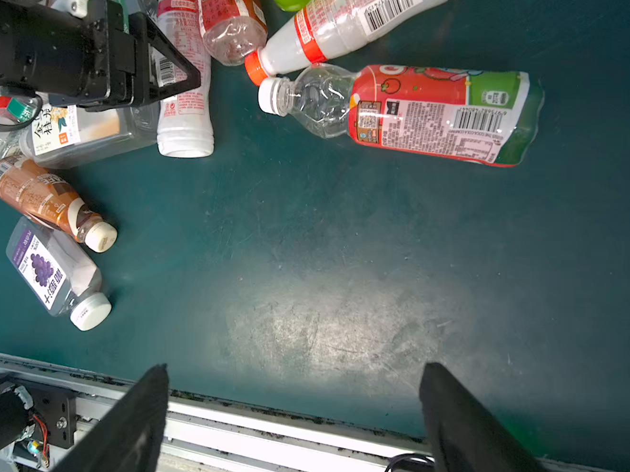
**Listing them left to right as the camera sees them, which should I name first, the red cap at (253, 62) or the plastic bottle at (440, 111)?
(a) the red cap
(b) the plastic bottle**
a

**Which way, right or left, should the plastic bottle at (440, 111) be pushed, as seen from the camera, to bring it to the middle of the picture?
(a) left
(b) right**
a

